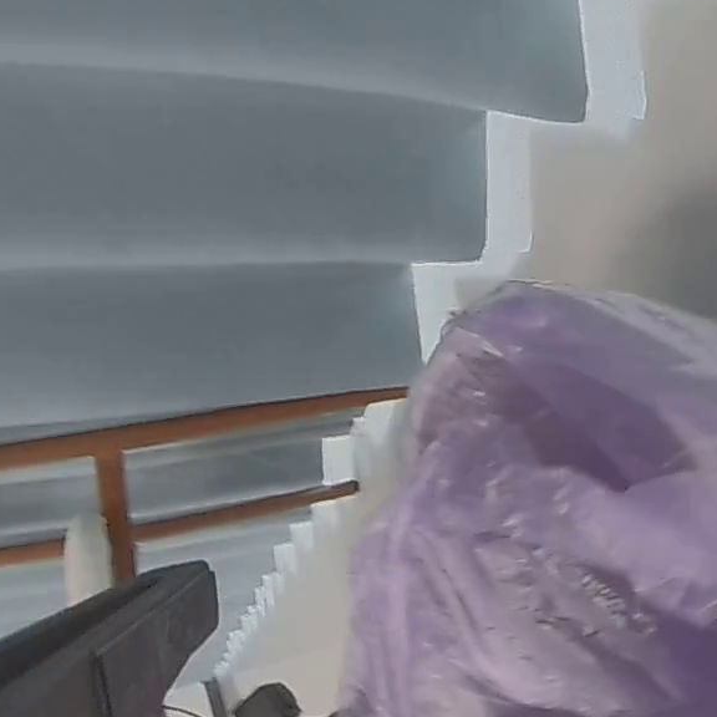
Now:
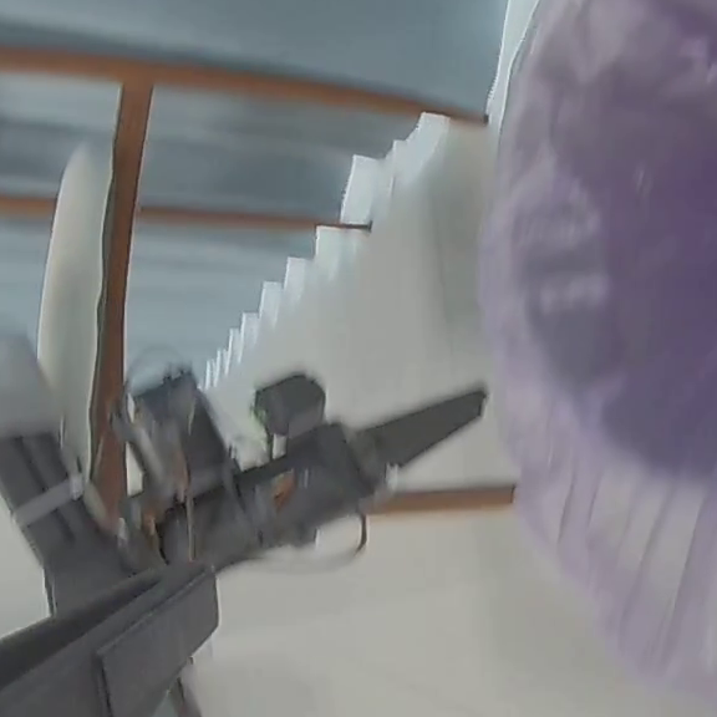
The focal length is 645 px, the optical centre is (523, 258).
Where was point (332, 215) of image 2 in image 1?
[318, 484]
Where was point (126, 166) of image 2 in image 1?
[119, 523]
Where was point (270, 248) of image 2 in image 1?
[272, 517]
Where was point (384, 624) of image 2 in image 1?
out of view
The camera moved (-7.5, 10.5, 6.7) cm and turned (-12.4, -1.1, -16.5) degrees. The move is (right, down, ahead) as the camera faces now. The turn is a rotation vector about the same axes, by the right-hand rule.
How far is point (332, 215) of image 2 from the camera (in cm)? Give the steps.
Match in image 1: (318, 484)
Lens distortion: too large to triangulate
Depth ≈ 98.5 cm
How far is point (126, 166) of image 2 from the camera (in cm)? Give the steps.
Match in image 1: (119, 523)
Lens distortion: too large to triangulate
Depth ≈ 54.6 cm
